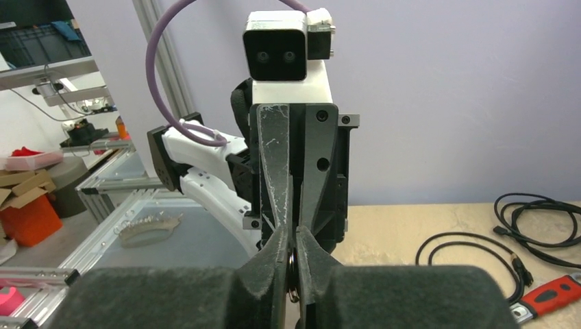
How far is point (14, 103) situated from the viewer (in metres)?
2.286

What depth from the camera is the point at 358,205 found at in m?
0.756

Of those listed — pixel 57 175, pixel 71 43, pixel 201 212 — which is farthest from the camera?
pixel 71 43

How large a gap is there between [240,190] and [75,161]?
257.4cm

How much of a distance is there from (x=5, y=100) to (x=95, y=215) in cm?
190.4

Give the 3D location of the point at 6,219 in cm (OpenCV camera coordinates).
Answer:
(-193.5, 34.7, 196.7)

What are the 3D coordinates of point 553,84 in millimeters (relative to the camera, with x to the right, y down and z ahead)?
(483, -156, 551)

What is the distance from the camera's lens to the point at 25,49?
2317 mm

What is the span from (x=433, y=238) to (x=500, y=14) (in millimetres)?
427

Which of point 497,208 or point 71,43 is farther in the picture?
point 71,43

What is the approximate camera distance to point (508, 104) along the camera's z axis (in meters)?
0.581

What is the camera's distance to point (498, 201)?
0.638 metres

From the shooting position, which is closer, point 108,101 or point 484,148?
point 484,148

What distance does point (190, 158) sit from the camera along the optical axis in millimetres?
458

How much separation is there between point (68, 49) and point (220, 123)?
9.260 ft

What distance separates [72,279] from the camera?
0.620 meters

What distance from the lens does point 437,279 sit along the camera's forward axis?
0.106 ft

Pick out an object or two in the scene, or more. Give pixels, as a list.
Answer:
- cables (479, 247)
